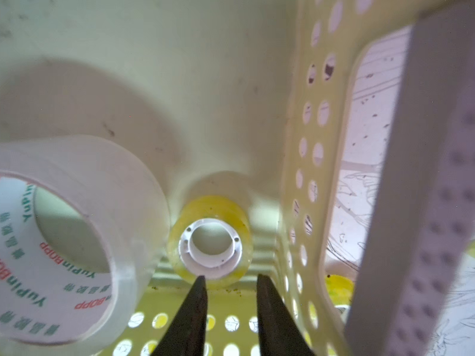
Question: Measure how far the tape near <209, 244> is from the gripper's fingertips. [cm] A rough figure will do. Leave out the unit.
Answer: 4

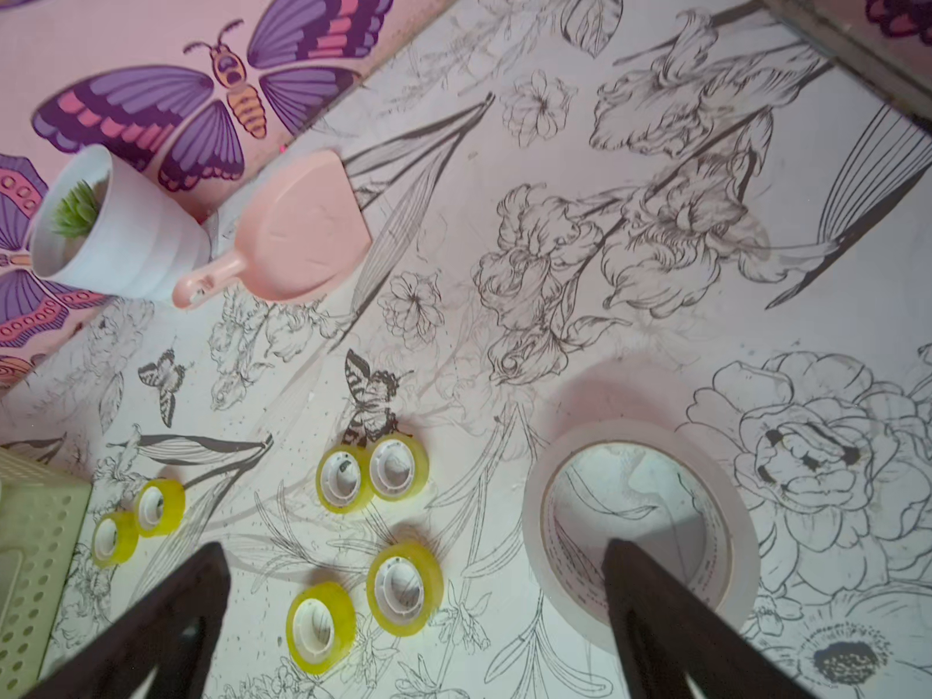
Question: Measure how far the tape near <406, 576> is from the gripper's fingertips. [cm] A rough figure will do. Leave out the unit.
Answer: 20

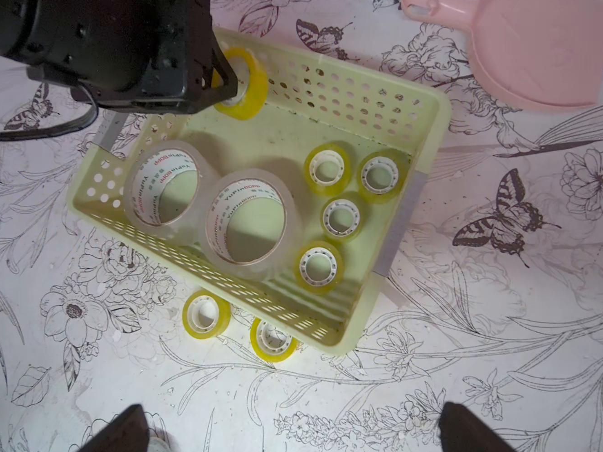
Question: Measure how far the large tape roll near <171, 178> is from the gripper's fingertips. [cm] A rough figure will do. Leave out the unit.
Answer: 34

